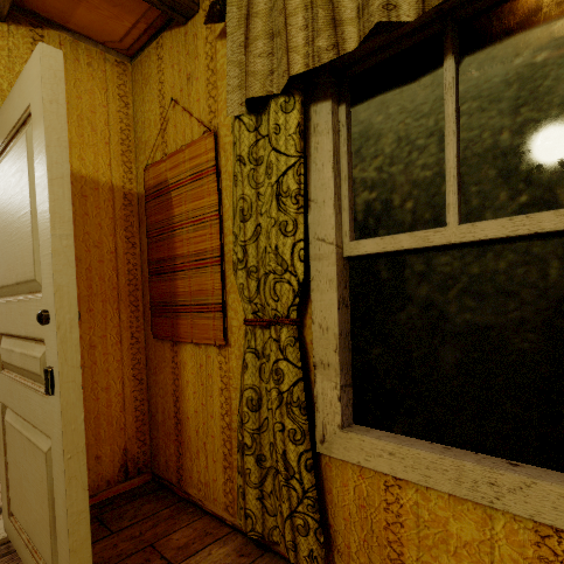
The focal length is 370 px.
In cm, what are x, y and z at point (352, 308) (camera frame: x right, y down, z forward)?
(29, 12, 157)

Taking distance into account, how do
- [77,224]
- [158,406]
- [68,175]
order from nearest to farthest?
[68,175]
[77,224]
[158,406]

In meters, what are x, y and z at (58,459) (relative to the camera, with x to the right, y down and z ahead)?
(-0.79, 0.63, 1.25)

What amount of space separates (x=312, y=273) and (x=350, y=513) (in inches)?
38.8

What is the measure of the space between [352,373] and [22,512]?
5.42 ft

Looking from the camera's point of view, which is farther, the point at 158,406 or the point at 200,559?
the point at 158,406

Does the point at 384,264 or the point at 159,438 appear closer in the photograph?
the point at 384,264

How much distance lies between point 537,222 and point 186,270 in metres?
1.67

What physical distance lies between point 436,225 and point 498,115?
0.37 meters

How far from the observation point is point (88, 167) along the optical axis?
2.38 meters

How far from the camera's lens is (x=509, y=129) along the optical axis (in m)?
1.22

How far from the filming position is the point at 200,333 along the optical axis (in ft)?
6.82

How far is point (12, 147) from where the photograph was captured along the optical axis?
156cm

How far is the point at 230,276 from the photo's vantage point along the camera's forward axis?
1.95 meters

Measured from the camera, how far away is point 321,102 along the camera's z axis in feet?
5.14

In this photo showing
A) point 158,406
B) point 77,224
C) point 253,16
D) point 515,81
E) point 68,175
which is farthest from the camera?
point 158,406

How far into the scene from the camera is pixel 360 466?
1420mm

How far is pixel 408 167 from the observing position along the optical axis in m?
1.43

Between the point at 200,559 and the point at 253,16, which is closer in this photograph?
the point at 253,16

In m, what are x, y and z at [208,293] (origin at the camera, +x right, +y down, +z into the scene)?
(-0.40, 0.07, 2.03)

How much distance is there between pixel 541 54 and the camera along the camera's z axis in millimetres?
1171

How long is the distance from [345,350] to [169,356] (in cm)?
129

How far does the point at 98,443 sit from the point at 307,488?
1520 millimetres
